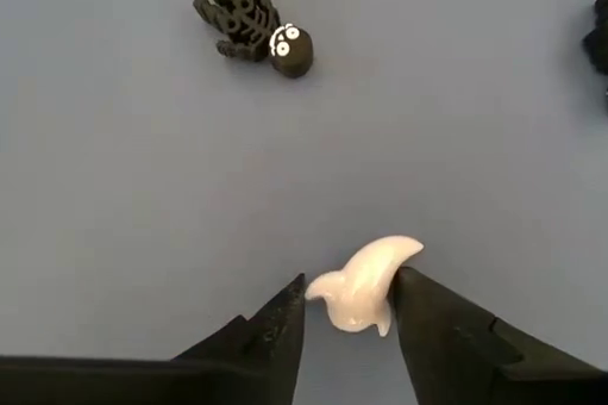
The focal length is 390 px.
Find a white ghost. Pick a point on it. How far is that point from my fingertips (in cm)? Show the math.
Where the fingertips would meet: at (342, 285), depth ~ 11.0 cm
White ghost: at (352, 287), depth ~ 9.8 cm
Forward = object depth - fingertip depth = 9.8 - 11.0 = -1.2 cm
Right of the fingertips ~ 0.2 cm
Down from the fingertips ~ -0.1 cm
Distance = sqrt(forward**2 + right**2 + down**2) = sqrt((-1.2)**2 + 0.2**2 + (-0.1)**2) = 1.2 cm
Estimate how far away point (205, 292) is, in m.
0.109
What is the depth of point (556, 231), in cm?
10.9
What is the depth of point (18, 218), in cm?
11.1
